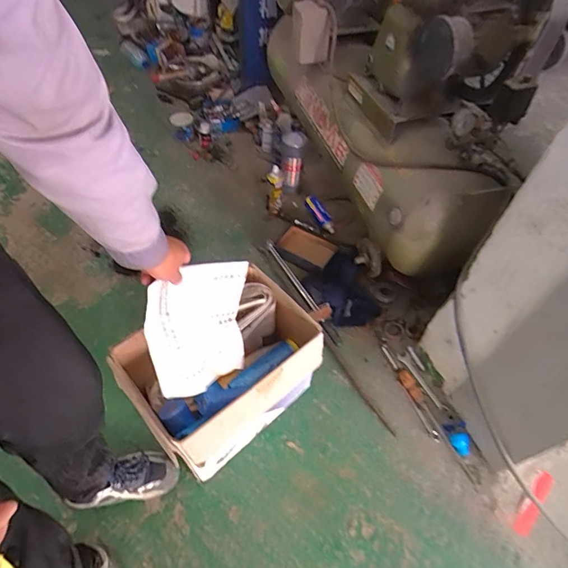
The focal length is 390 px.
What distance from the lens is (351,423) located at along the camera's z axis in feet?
3.694

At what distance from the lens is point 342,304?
1.333 m

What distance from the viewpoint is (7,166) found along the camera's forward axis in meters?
1.762

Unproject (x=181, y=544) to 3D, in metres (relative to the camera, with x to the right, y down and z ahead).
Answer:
(-0.242, 0.612, 0.921)

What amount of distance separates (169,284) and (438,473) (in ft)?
2.851

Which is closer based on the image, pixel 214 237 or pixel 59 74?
pixel 59 74

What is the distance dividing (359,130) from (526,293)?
2.535 ft

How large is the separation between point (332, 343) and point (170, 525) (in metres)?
0.658

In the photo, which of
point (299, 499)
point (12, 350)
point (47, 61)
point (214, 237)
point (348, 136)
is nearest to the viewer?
point (47, 61)

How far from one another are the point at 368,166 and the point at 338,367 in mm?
624

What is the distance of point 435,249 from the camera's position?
1255 mm

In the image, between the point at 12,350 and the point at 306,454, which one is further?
the point at 306,454

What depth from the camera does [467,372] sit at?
104.6cm

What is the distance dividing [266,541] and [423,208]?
920mm

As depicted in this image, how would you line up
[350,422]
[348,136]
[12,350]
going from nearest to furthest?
[12,350]
[350,422]
[348,136]

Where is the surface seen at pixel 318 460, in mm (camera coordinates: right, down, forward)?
(93, 478, 1060)

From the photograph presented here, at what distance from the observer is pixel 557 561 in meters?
0.936

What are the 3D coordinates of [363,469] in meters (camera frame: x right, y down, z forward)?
(0.214, 0.501, 1.055)

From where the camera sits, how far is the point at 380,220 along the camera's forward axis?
1178 mm

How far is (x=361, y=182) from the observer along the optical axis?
1.229m

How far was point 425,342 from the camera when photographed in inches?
46.57

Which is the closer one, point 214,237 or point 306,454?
point 306,454

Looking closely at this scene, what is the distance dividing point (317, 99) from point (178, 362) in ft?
3.664
